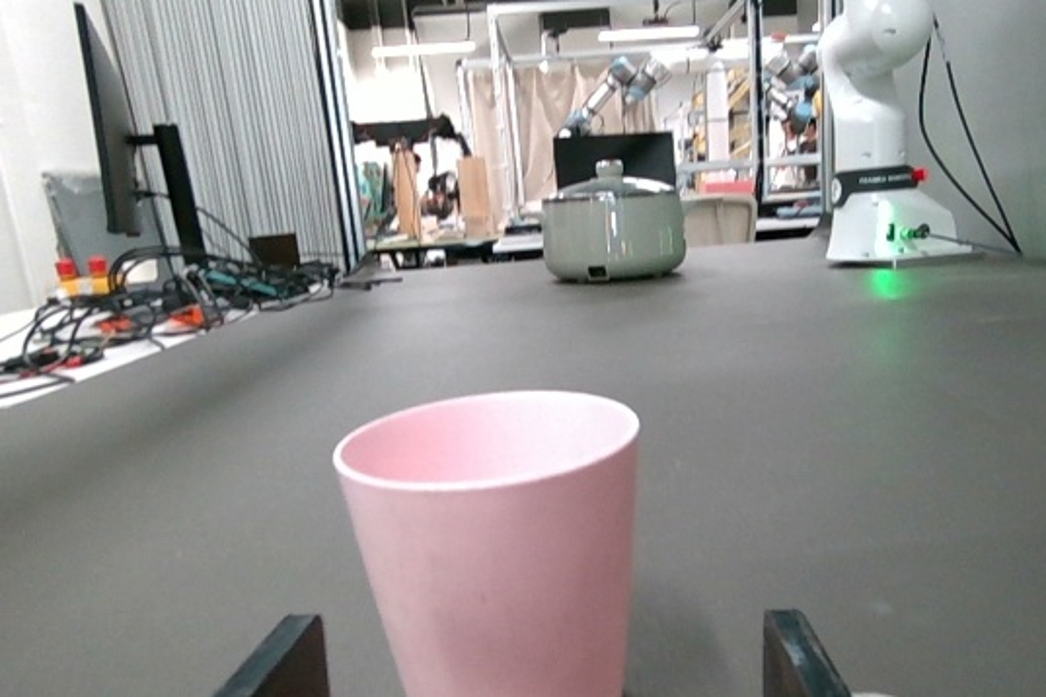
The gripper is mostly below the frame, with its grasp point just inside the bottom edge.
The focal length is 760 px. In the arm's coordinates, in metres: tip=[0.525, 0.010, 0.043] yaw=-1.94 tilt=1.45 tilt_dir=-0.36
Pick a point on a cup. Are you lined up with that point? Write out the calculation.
Cup: pixel (491, 575)
Going straight down, the gripper lands at: (551, 664)
Gap right in the image ≈ -0.011 m
Gap up in the image ≈ 0.004 m
Image right, in the arm's axes = (cos(yaw), sin(yaw)) = (cos(-1.94), sin(-1.94)) = (-0.361, -0.933)
Image up, in the arm's axes = (-sin(yaw), cos(yaw)) = (0.933, -0.361)
Move = gap right · image right + gap up · image up = -0.011 · (-0.361, -0.933) + 0.004 · (0.933, -0.361) = (0.008, 0.009) m
Goal = tip + move = (0.525, 0.010) + (0.008, 0.009) = (0.533, 0.019) m
Length of the move = √(0.008² + 0.009²) = 0.012 m
Lined up (within 0.02 m)? 0.012 < 0.02, so yes
